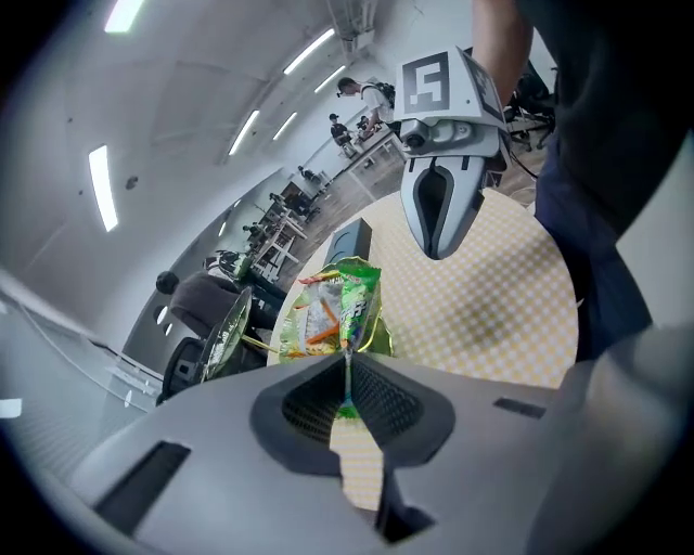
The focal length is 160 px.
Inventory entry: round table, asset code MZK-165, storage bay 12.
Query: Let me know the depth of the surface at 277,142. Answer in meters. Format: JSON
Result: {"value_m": 4.85}
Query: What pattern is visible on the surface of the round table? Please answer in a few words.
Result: A pale yellow and white check
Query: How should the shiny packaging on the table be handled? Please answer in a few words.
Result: Gently, by an edge, without crushing
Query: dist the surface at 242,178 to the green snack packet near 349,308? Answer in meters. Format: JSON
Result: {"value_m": 5.79}
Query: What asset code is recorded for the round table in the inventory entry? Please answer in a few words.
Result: MZK-165
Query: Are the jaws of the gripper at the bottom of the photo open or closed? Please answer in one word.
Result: Closed
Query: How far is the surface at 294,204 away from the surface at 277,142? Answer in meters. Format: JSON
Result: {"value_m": 2.88}
